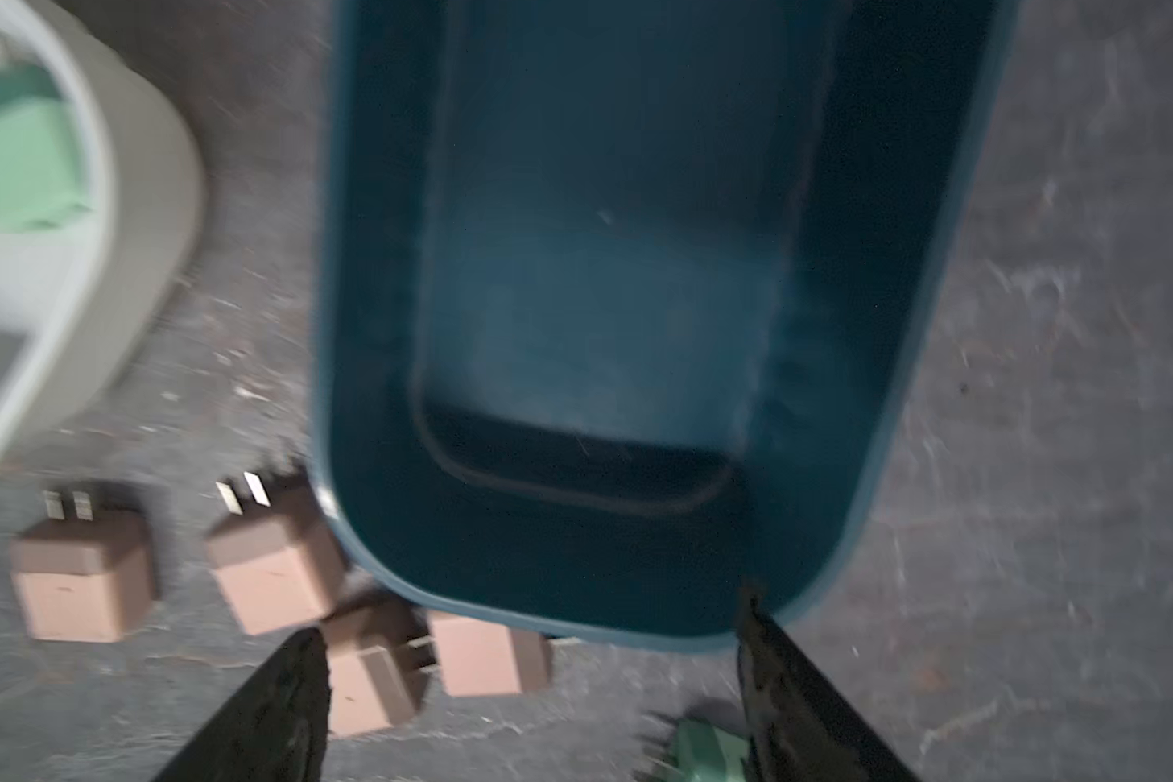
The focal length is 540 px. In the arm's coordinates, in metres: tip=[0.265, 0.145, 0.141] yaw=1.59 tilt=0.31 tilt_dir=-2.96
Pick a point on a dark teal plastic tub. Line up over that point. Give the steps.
Dark teal plastic tub: pixel (602, 233)
Where the gripper would land: (547, 445)
Gap right in the image: about 0.021 m
Gap up in the image: about 0.080 m
Image right, in the arm's axes = (cos(yaw), sin(yaw)) = (cos(1.59), sin(1.59)) = (-0.019, 1.000)
Image up, in the arm's axes = (-sin(yaw), cos(yaw)) = (-1.000, -0.019)
Move = gap right * image right + gap up * image up = 0.021 * (-0.019, 1.000) + 0.080 * (-1.000, -0.019) = (-0.080, 0.019) m
Target = tip + move = (0.265, 0.145) + (-0.080, 0.019) = (0.185, 0.164) m
Distance to move = sqrt((-0.080)^2 + 0.019^2) = 0.082 m
Lined up to begin with (within 0.02 m)? 0.082 >= 0.02, so no
